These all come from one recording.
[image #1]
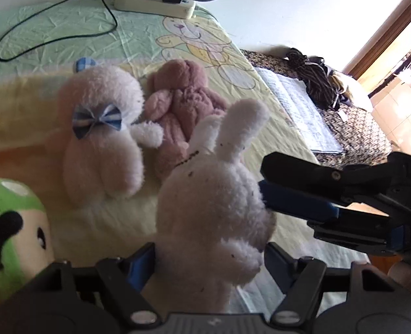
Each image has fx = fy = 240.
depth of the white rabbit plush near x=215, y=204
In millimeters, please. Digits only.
113
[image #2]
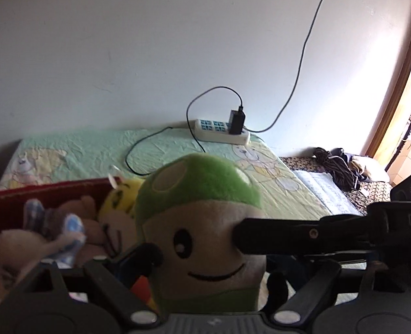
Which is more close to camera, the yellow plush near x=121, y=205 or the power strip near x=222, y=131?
yellow plush
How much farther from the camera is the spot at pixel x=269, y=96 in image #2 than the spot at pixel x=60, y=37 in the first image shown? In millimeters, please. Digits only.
529
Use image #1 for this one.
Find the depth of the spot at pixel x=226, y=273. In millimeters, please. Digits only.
111
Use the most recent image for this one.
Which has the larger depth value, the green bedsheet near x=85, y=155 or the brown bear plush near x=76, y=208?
green bedsheet
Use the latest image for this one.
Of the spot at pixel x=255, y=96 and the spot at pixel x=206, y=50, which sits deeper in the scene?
spot at pixel x=255, y=96
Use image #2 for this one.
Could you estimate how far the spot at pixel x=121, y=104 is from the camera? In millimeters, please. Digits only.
650
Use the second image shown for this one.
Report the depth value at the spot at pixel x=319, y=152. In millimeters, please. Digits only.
1038
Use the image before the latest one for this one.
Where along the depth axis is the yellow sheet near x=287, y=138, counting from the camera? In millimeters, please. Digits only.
333
